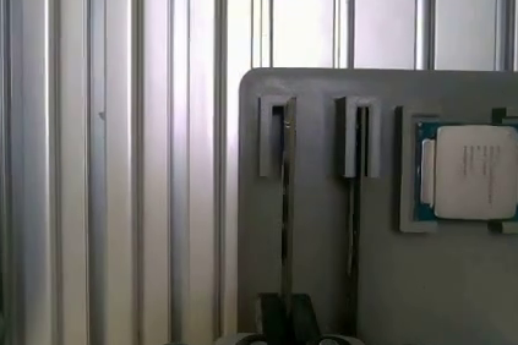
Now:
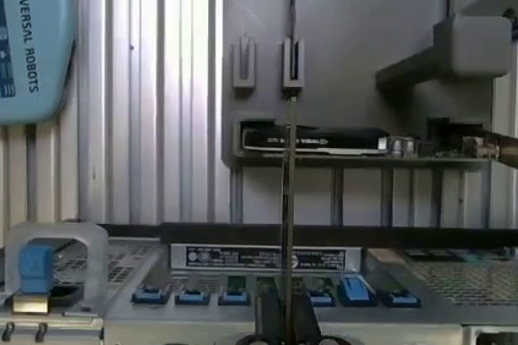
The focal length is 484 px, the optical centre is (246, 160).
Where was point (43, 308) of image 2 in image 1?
out of view
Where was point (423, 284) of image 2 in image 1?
out of view
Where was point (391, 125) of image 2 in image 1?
out of view
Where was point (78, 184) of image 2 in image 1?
out of view
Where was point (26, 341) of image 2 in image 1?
out of view
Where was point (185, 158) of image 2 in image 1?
out of view
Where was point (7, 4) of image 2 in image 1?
out of view
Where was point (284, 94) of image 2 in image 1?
out of view
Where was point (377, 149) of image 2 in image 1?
out of view
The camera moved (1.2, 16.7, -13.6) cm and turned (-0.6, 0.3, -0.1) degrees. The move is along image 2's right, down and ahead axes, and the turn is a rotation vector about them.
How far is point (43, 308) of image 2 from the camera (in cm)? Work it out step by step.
Match in image 1: out of view, so can't triangulate
Depth by eye ≈ 21.5 cm
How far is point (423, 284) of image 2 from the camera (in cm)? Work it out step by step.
Match in image 1: out of view, so can't triangulate
Depth by eye ≈ 27.0 cm
